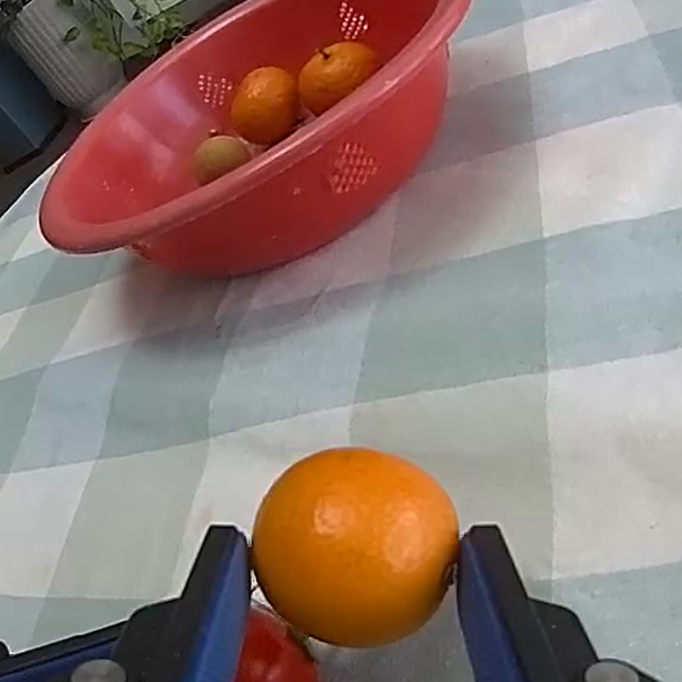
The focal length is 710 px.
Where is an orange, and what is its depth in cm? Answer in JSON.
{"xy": [355, 548], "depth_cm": 11.3}
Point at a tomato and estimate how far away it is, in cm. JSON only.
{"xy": [280, 681], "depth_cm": 13.4}
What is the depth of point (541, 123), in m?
0.242
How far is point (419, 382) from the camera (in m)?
0.191
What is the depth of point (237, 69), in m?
0.338
